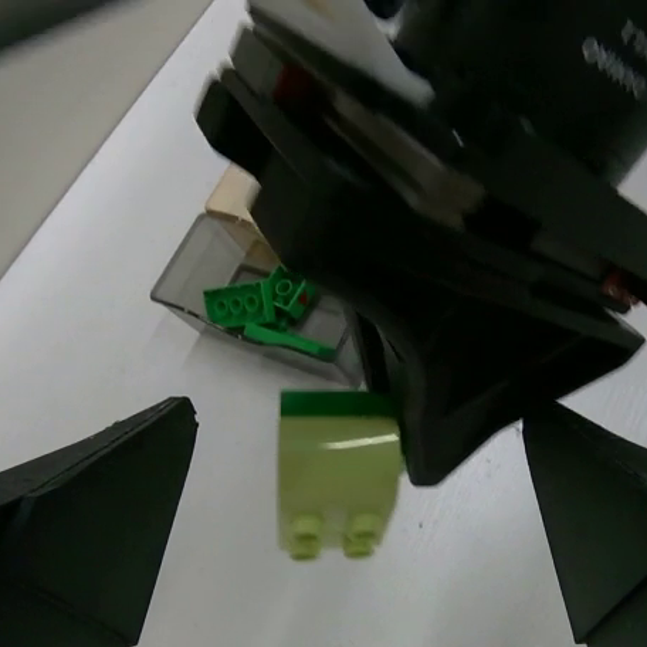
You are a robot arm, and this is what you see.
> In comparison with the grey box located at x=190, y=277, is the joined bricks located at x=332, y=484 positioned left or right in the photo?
Right.
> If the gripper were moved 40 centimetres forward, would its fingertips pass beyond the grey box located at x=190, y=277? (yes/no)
Yes.
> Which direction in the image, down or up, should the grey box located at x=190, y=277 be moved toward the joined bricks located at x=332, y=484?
Down.
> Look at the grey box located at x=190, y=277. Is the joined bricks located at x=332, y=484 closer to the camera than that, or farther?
Closer.
